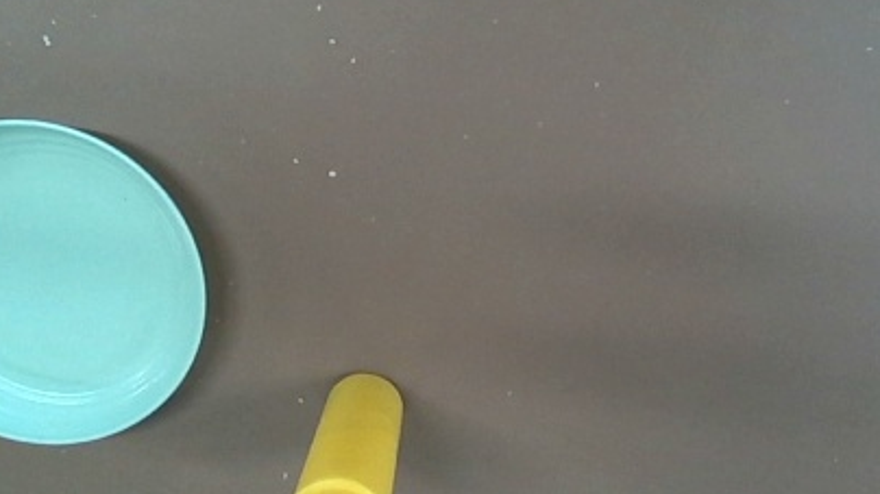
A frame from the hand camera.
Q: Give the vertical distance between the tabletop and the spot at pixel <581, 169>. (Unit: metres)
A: It's 0.000 m up.
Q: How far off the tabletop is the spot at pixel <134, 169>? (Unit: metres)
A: It's 0.024 m up.
